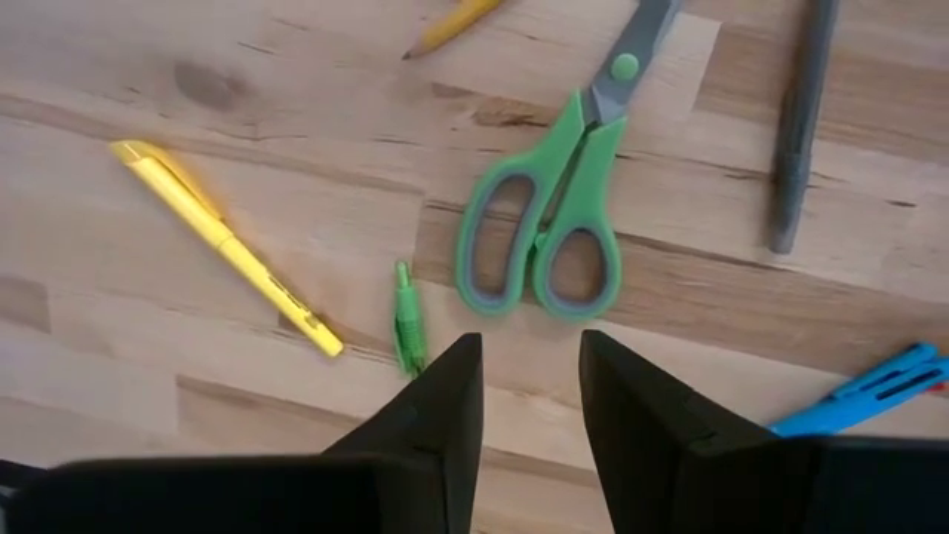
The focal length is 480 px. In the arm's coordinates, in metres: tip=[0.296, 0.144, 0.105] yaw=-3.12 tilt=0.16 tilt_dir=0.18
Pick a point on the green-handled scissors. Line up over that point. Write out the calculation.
Green-handled scissors: pixel (552, 223)
Where the gripper would land: (547, 222)
Gap right in the image: about 0.002 m
Gap up in the image: about -0.001 m
Image right, in the arm's axes = (cos(yaw), sin(yaw)) = (cos(-3.12), sin(-3.12)) = (-1.000, -0.022)
Image up, in the arm's axes = (-sin(yaw), cos(yaw)) = (0.022, -1.000)
Move = gap right * image right + gap up * image up = 0.002 * (-1.000, -0.022) + (-0.001) * (0.022, -1.000) = (-0.002, 0.001) m
Goal = tip + move = (0.296, 0.144) + (-0.002, 0.001) = (0.294, 0.145) m
Distance to move = sqrt((-0.002)^2 + 0.001^2) = 0.002 m
Lined up to begin with (within 0.02 m)? 0.002 < 0.02, so yes
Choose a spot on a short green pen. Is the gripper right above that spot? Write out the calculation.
Short green pen: pixel (407, 318)
Where the gripper would land: (547, 222)
Gap right in the image: about -0.063 m
Gap up in the image: about -0.049 m
Image right, in the arm's axes = (cos(yaw), sin(yaw)) = (cos(-3.12), sin(-3.12)) = (-1.000, -0.022)
Image up, in the arm's axes = (-sin(yaw), cos(yaw)) = (0.022, -1.000)
Move = gap right * image right + gap up * image up = -0.063 * (-1.000, -0.022) + (-0.049) * (0.022, -1.000) = (0.062, 0.050) m
Goal = tip + move = (0.296, 0.144) + (0.062, 0.050) = (0.358, 0.194) m
Distance to move = sqrt(0.062^2 + 0.050^2) = 0.080 m
Lined up (within 0.02 m)? 0.080 >= 0.02, so no
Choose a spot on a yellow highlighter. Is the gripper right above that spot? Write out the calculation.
Yellow highlighter: pixel (224, 244)
Where the gripper would land: (547, 222)
Gap right in the image: about -0.149 m
Gap up in the image: about -0.016 m
Image right, in the arm's axes = (cos(yaw), sin(yaw)) = (cos(-3.12), sin(-3.12)) = (-1.000, -0.022)
Image up, in the arm's axes = (-sin(yaw), cos(yaw)) = (0.022, -1.000)
Move = gap right * image right + gap up * image up = -0.149 * (-1.000, -0.022) + (-0.016) * (0.022, -1.000) = (0.149, 0.019) m
Goal = tip + move = (0.296, 0.144) + (0.149, 0.019) = (0.445, 0.163) m
Distance to move = sqrt(0.149^2 + 0.019^2) = 0.150 m
Lined up (within 0.02 m)? 0.150 >= 0.02, so no
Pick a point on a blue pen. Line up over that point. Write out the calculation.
Blue pen: pixel (869, 392)
Where the gripper would land: (547, 222)
Gap right in the image: about 0.152 m
Gap up in the image: about -0.076 m
Image right, in the arm's axes = (cos(yaw), sin(yaw)) = (cos(-3.12), sin(-3.12)) = (-1.000, -0.022)
Image up, in the arm's axes = (-sin(yaw), cos(yaw)) = (0.022, -1.000)
Move = gap right * image right + gap up * image up = 0.152 * (-1.000, -0.022) + (-0.076) * (0.022, -1.000) = (-0.154, 0.073) m
Goal = tip + move = (0.296, 0.144) + (-0.154, 0.073) = (0.142, 0.217) m
Distance to move = sqrt((-0.154)^2 + 0.073^2) = 0.170 m
Lined up to begin with (within 0.02 m)? 0.170 >= 0.02, so no
